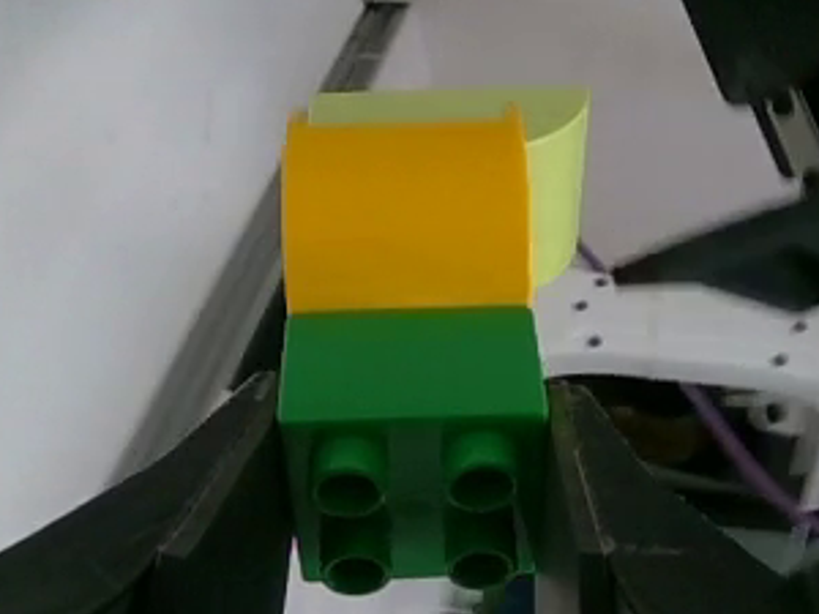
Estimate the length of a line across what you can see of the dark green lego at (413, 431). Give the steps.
Actual size: about 3.4 cm
Endpoints: (410, 313), (418, 578)
Apparent size = sqrt((418 - 410)^2 + (578 - 313)^2) = 265 px
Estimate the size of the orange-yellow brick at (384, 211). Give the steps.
Actual size: about 3.2 cm
Endpoints: (285, 215), (528, 206)
Apparent size = sqrt((528 - 285)^2 + (215 - 206)^2) = 243 px
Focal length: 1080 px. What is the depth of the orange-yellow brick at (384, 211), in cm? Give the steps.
Depth = focal length * actual size / apparent size = 1080 * 3.2 / 243 = 14.2 cm
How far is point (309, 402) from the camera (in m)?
0.126
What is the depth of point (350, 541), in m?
0.131
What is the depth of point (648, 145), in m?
0.889
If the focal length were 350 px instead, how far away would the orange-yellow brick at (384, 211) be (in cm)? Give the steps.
Depth = focal length * actual size / apparent size = 350 * 3.2 / 243 = 4.6 cm
